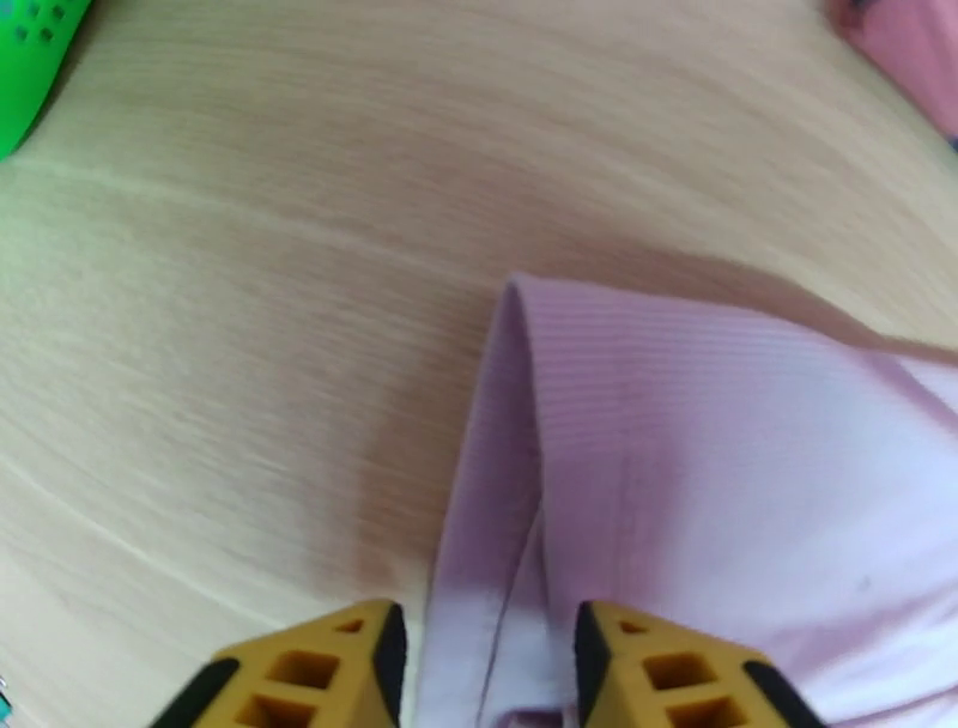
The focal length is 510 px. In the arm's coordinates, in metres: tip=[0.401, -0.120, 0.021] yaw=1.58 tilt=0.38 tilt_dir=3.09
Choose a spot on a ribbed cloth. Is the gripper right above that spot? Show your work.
Ribbed cloth: at (733, 473)
Where the gripper would land: (498, 595)
Error right in the picture ≈ 0.050 m
Error up in the picture ≈ 0.027 m
Picture right, in the arm's axes = (cos(yaw), sin(yaw)) = (cos(1.58), sin(1.58)) = (-0.009, 1.000)
Picture up, in the arm's axes = (-sin(yaw), cos(yaw)) = (-1.000, -0.009)
Move = error right × picture right + error up × picture up = 0.050 × (-0.009, 1.000) + 0.027 × (-1.000, -0.009) = (-0.027, 0.050) m
Goal = tip + move = (0.401, -0.120) + (-0.027, 0.050) = (0.374, -0.070) m
Length of the move = √((-0.027)² + 0.050²) = 0.057 m
Lined up (within 0.02 m)? 0.057 ≥ 0.02, so no
